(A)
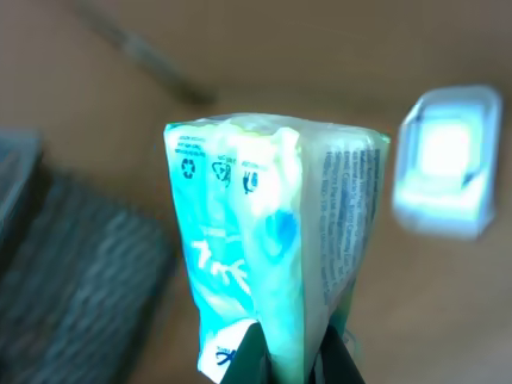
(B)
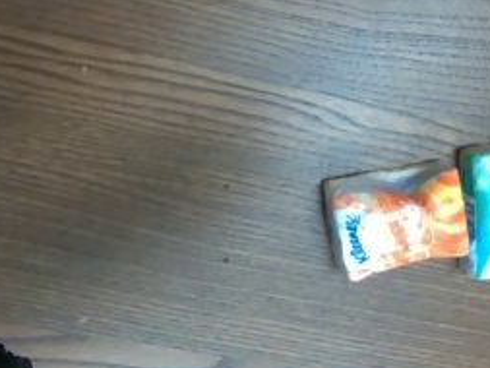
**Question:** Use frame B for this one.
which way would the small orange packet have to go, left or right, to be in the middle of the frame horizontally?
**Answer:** left

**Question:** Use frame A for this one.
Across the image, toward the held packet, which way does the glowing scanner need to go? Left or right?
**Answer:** left

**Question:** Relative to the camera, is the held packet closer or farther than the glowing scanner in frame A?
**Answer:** closer

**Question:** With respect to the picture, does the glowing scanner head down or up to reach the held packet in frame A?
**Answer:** down

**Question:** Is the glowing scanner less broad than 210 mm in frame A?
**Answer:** Yes.

